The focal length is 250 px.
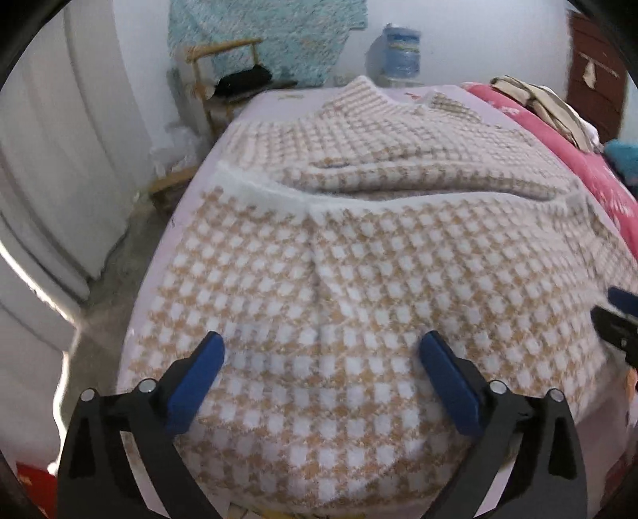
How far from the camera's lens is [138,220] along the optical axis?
0.989 meters

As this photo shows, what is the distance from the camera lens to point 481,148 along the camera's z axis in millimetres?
187

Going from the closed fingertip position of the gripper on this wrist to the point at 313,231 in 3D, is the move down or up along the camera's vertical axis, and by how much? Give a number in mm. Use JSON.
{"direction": "up", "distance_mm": 57}

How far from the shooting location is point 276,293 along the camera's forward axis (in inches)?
4.83

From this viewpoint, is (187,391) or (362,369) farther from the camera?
(362,369)

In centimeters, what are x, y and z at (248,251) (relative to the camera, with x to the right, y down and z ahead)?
(-4.0, -1.0, 13.5)

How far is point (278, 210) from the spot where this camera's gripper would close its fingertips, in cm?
7.9

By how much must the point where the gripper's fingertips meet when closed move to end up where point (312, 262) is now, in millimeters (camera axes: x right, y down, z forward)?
(-3, -39, 2)

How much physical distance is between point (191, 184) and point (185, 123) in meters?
1.568

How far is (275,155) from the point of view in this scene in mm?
191

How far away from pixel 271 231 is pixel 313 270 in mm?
38

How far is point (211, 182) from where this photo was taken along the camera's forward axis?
0.146 metres

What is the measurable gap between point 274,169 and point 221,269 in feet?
0.285

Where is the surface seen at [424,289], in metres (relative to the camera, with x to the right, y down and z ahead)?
(0.051, 0.010, 0.111)

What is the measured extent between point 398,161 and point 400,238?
0.215ft

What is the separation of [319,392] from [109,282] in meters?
1.118

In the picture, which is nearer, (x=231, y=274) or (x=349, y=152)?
(x=231, y=274)

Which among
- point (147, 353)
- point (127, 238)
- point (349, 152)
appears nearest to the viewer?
point (147, 353)

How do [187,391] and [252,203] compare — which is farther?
[252,203]

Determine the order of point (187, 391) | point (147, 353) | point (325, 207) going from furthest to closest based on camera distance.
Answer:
1. point (325, 207)
2. point (147, 353)
3. point (187, 391)

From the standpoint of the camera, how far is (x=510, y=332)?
8.1 centimetres

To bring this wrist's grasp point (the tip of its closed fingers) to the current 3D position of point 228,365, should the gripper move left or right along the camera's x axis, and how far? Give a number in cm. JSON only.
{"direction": "left", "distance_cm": 4.2}

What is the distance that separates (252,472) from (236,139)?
0.276m

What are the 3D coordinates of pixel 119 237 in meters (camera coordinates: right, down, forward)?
(-0.976, -0.153, 0.898)

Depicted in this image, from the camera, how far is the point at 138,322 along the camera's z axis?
0.139 m

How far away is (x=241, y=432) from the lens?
8.0cm

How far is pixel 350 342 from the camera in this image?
0.103m
